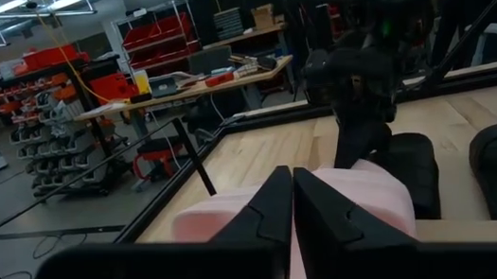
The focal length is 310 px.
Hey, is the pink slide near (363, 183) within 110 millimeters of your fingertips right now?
No
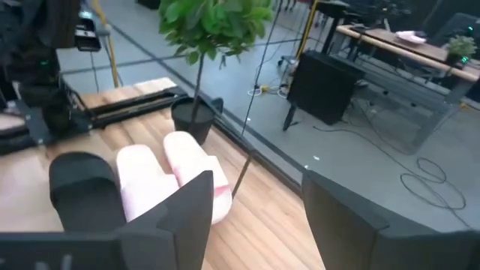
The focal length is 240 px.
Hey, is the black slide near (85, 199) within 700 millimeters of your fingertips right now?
Yes
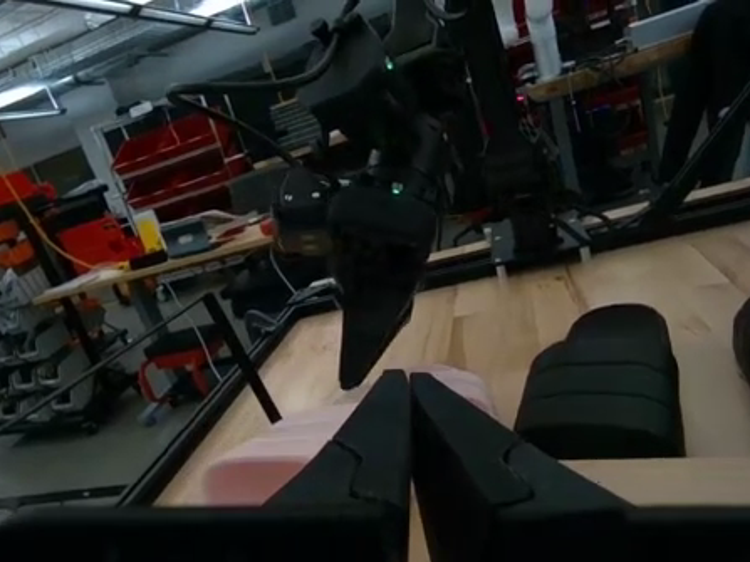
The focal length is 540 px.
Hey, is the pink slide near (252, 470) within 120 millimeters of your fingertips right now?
No
